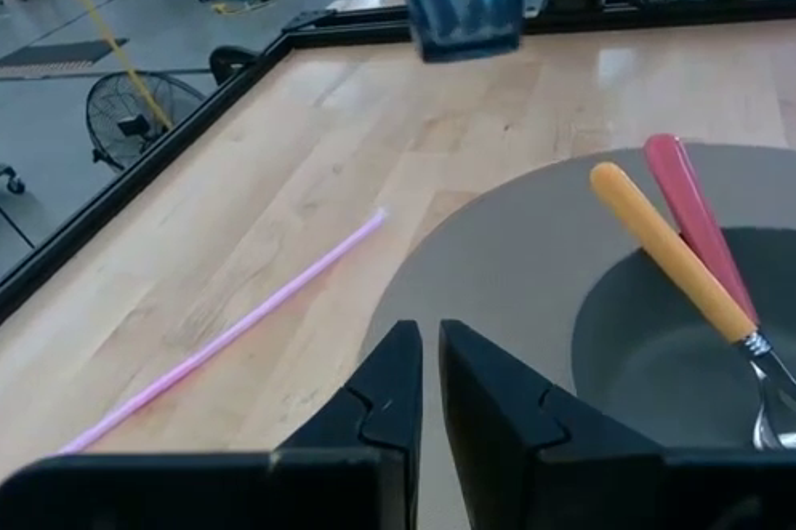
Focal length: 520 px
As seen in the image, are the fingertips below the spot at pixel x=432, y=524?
no
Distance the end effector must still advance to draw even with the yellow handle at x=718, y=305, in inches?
4.2
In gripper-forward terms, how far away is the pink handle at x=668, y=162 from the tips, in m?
0.147
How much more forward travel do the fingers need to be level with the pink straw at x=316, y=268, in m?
0.250
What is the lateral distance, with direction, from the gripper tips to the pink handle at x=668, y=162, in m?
0.128 to the right
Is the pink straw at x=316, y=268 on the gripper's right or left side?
left
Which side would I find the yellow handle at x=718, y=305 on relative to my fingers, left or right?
right
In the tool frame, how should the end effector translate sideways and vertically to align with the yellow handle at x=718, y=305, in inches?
5.4 to the right; 1.7 down
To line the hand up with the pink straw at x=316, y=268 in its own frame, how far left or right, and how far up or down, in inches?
2.1 to the left; 3.4 down
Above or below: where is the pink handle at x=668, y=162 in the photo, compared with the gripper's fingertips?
above
